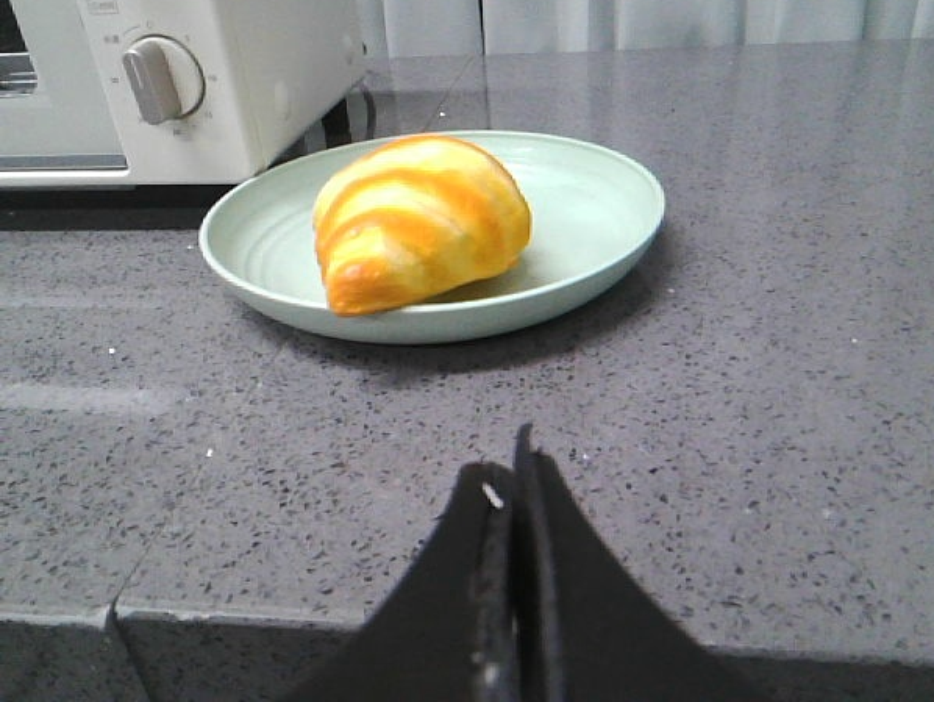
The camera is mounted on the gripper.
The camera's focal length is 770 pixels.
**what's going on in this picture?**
a croissant-shaped item sits on a pale green plate on a speckled grey counter, with a white appliance behind it and a dark gripper in front.

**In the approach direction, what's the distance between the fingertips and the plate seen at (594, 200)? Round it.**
About 0.27 m

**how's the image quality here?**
it's bright and fairly clear, though a bit grainy, and the gripper up close is blurry.

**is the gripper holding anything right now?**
no, it's empty

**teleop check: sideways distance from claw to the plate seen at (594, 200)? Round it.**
0.04 m to the right

